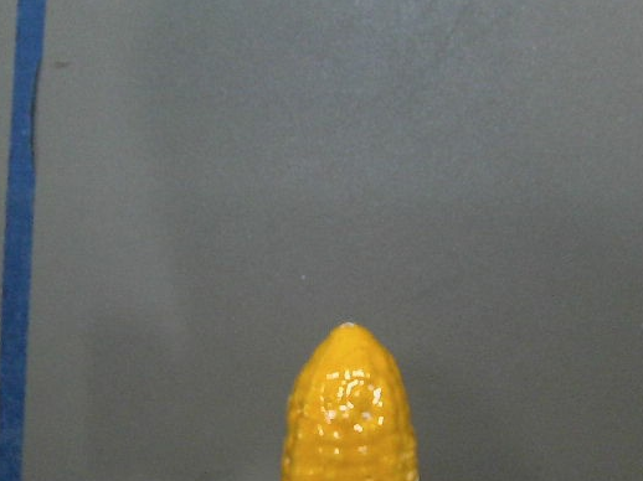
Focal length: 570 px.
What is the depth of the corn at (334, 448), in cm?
14.6
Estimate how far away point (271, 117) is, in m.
0.188
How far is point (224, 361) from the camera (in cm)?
18.8
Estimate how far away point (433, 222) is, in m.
0.184
